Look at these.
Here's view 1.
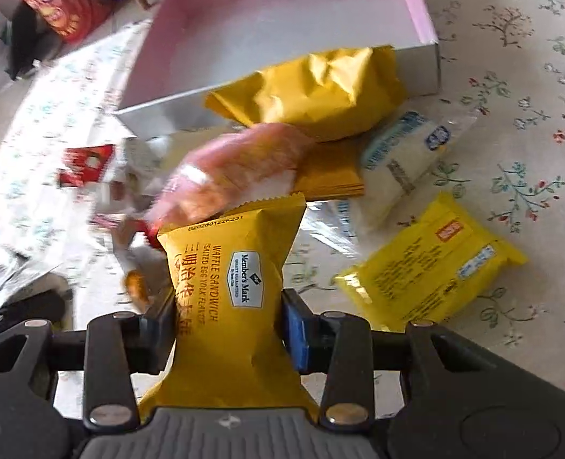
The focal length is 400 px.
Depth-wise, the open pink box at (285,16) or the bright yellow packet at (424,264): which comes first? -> the bright yellow packet
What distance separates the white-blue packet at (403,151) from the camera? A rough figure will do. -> 212 millimetres
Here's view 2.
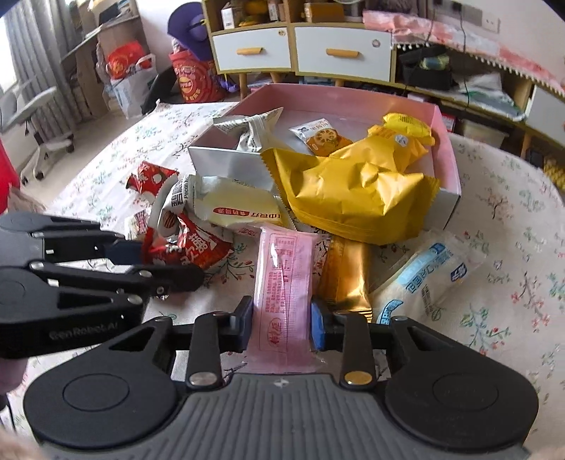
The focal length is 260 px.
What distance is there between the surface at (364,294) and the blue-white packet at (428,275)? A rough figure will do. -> 47 millimetres
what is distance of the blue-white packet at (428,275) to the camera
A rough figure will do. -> 149 millimetres
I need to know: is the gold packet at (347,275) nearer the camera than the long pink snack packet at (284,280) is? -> no
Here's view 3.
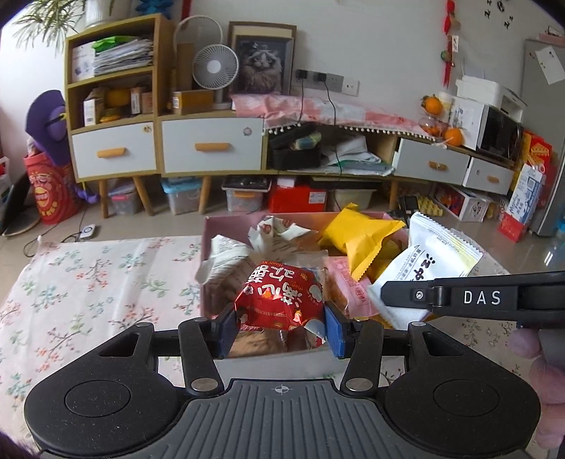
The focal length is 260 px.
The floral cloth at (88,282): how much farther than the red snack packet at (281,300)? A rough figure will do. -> 124 millimetres
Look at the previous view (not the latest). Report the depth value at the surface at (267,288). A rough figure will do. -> 133 millimetres
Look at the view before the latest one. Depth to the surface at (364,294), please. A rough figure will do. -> 147 millimetres
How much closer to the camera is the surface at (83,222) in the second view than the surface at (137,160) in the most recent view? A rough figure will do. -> 671 millimetres
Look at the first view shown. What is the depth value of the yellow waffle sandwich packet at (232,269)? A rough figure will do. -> 120 millimetres
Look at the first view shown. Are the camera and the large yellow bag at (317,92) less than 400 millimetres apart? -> yes
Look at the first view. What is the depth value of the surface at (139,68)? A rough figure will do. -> 316 millimetres
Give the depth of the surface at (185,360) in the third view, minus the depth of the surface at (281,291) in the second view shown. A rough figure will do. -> -61 millimetres
